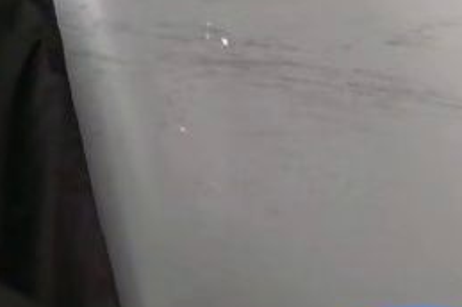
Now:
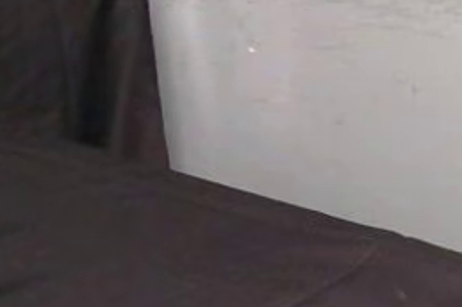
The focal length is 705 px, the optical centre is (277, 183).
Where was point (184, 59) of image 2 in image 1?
[118, 134]
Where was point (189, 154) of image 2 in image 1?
[133, 231]
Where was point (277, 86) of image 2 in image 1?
[211, 170]
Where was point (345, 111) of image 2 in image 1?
[281, 201]
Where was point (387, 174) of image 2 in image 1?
[329, 270]
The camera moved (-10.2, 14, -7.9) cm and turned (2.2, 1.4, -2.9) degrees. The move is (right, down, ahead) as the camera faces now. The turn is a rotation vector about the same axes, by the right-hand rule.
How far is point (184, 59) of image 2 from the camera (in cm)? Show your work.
Same point in image 1: (118, 134)
Lens distortion: small
Corrected for the turn = (118, 134) rotated by (-2.2, -1.4, 2.9) degrees = (102, 152)
Disparity in y = 152 − 59 = 93 px
Pixels from centre = 152 − 183 = -31 px
Depth = (focal length × move down − pixels from centre × move ahead) / disparity = (705 × 14 − (-31) × (-7.9)) / 93 = (9870 − 244.9) / 93 = 9625.1 / 93 = 103.5 cm
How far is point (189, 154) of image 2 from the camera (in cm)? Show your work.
Same point in image 1: (133, 231)
Lens distortion: small
Corrected for the turn = (133, 231) rotated by (-2.2, -1.4, 2.9) degrees = (112, 251)
Disparity in y = 251 − 154 = 97 px
Pixels from centre = 251 − 183 = 68 px
Depth = (focal length × move down − pixels from centre × move ahead) / disparity = (705 × 14 − 68 × (-7.9)) / 97 = (9870 − (-537.2)) / 97 = 10407.2 / 97 = 107.3 cm
